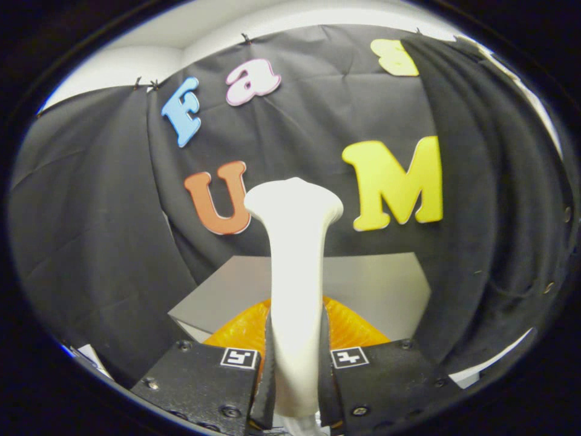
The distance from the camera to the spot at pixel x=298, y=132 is 21 inches.
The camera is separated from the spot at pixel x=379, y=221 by 21 inches.
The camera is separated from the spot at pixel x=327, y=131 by 20 inches.
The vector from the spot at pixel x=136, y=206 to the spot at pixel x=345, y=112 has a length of 32 inches.
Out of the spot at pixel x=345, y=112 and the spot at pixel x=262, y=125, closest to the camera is the spot at pixel x=345, y=112.
